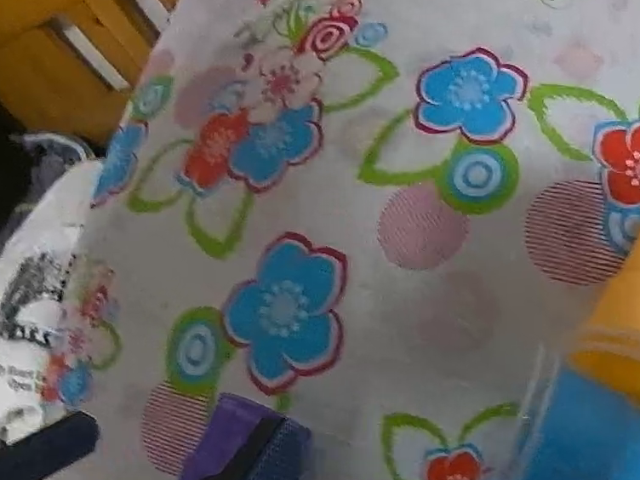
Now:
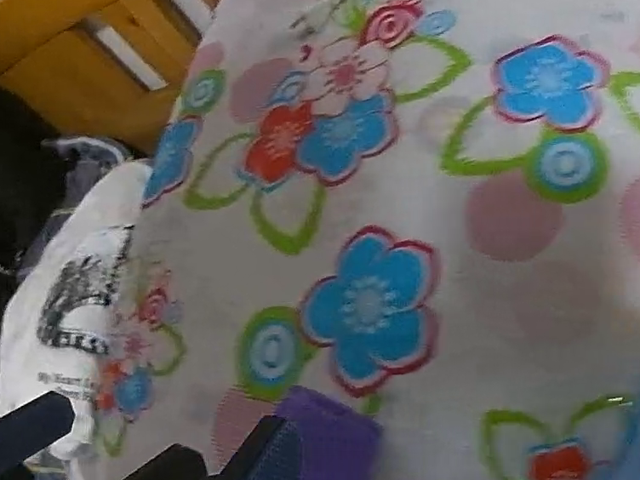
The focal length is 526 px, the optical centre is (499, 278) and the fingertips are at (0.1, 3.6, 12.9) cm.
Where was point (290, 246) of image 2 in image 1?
[218, 250]
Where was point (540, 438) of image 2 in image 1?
[436, 443]
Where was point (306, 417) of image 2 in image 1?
[224, 415]
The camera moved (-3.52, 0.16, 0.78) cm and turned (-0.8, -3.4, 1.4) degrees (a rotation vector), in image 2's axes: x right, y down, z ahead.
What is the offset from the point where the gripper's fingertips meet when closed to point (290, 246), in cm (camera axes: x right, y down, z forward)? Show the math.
Same point in image 1: (218, 250)
Lens distortion: too large to triangulate
Depth by eye ≈ 31.0 cm
Right of the camera ≈ -13.1 cm
Down from the camera ≈ -2.0 cm
Offset = (right, down, depth) − fingertips = (-13.1, -2.0, 31.0) − (0.1, 3.6, 12.9) = (-13.2, -5.6, 18.1) cm
Between the fingers? no
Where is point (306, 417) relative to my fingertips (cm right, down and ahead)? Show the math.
Same point in image 1: (224, 415)
Lens distortion: too large to triangulate
Depth by eye ≈ 22.6 cm
Right of the camera ≈ -8.9 cm
Down from the camera ≈ 6.4 cm
Offset = (right, down, depth) − fingertips = (-8.9, 6.4, 22.6) − (0.1, 3.6, 12.9) = (-9.0, 2.8, 9.7) cm
Between the fingers? no
